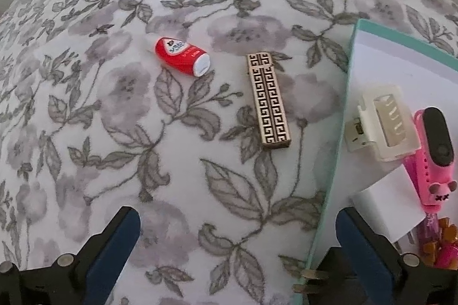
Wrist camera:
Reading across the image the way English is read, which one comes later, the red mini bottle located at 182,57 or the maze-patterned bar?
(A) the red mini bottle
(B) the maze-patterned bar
(B)
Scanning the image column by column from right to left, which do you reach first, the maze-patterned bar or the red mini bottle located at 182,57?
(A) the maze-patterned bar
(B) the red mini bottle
(A)
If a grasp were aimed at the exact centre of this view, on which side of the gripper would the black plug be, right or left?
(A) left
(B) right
(B)
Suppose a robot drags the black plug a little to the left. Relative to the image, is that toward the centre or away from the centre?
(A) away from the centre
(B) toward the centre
(B)
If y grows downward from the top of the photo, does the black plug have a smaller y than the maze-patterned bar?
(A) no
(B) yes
(A)
